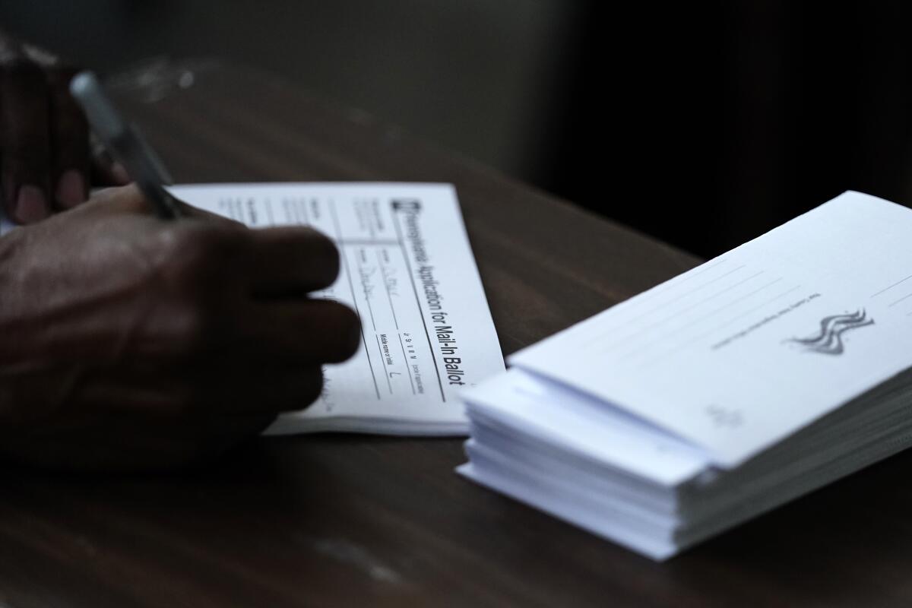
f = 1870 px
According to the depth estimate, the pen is 41.9 inches from the camera.
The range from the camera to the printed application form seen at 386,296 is 50.8 inches.
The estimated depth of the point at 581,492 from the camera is 41.0 inches.
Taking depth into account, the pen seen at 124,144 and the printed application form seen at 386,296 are 11.0 inches apart.
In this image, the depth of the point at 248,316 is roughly 40.8 inches.
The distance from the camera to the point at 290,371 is 42.2 inches.
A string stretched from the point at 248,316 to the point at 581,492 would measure 8.2 inches.
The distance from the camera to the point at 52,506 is 41.8 inches.
